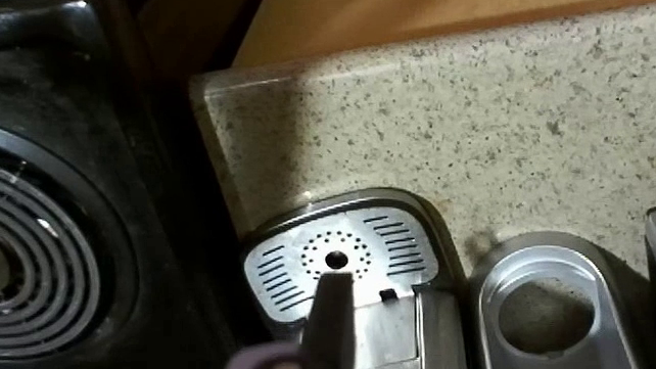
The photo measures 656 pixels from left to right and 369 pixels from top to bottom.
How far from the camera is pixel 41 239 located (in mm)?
574

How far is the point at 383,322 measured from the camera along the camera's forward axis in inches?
24.27

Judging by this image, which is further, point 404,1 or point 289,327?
point 404,1

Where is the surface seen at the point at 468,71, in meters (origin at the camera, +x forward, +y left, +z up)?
(0.549, -0.104, 0.084)

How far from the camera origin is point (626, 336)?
54.1 cm

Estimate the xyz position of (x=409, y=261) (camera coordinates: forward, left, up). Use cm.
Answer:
(61.1, -6.7, -6.3)

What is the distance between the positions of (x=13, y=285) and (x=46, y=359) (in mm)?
79

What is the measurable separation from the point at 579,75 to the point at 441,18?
18.3cm

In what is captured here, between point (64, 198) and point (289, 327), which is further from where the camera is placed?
point (289, 327)

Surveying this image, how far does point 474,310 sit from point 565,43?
0.228 meters

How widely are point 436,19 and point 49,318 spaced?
414mm

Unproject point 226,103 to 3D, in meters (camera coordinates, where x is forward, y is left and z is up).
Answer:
(0.580, 0.075, 0.060)

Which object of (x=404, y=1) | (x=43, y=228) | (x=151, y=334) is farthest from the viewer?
(x=404, y=1)

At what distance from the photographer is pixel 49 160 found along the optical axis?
1.782 ft

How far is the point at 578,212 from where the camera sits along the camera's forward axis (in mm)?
599

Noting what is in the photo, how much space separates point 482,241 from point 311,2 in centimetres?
35.0

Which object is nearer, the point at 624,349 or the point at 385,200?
the point at 624,349

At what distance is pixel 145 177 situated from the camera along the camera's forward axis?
54.5cm

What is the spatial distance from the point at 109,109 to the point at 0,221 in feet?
0.418

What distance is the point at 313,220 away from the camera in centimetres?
59.8

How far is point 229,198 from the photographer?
2.016 feet

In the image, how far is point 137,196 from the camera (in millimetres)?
554

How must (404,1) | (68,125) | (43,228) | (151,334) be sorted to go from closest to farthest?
1. (68,125)
2. (43,228)
3. (151,334)
4. (404,1)
